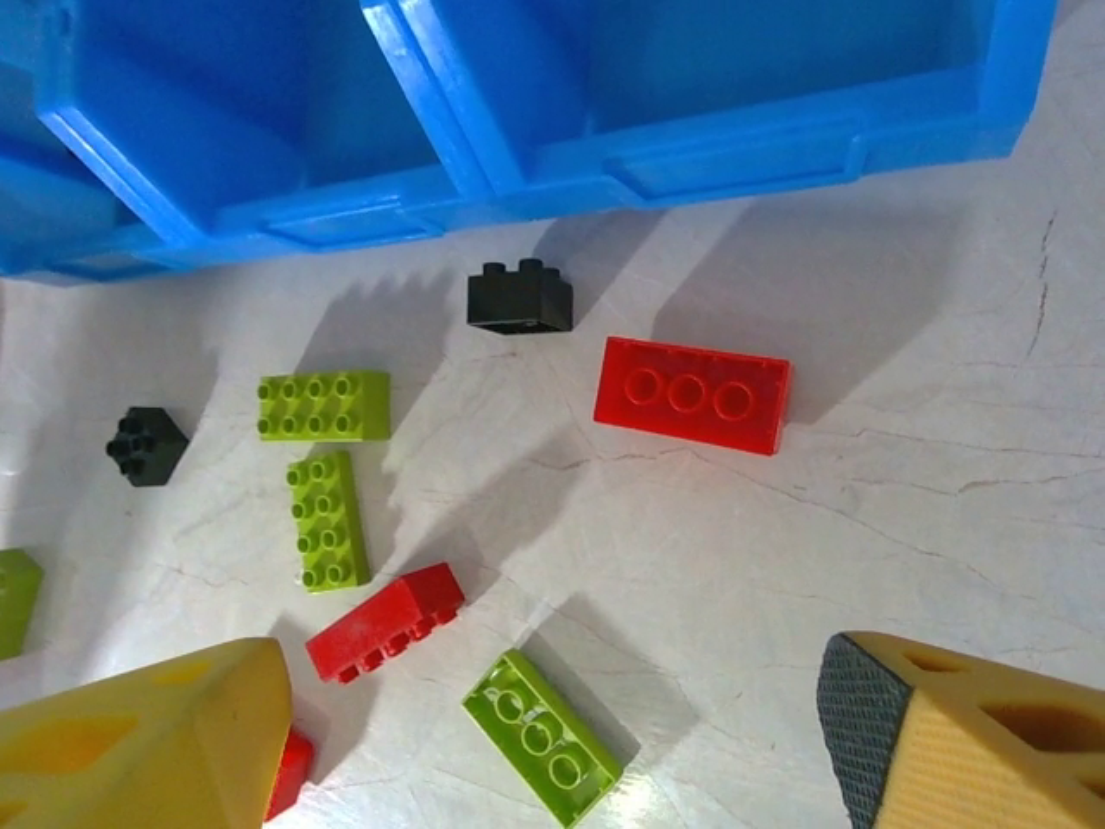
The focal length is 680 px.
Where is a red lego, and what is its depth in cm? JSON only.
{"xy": [719, 398], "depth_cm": 22.9}
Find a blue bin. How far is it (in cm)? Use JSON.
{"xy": [254, 128], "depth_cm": 30.8}
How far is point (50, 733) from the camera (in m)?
0.069
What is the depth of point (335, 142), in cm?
32.9
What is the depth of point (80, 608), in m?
0.414
